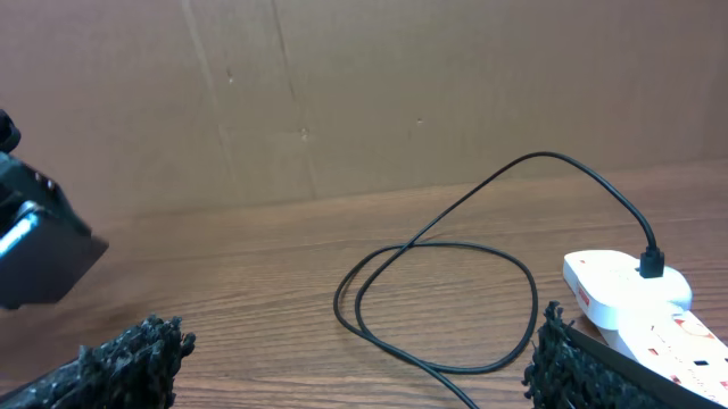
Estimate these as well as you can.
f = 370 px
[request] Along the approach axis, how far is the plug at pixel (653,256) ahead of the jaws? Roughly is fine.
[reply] approximately 0.15 m
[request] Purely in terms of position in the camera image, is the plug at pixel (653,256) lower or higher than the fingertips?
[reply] higher
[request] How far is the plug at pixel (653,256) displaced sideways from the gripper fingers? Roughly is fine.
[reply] 0.21 m right
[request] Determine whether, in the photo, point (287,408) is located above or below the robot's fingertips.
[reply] below
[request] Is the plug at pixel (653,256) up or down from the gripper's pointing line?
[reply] down
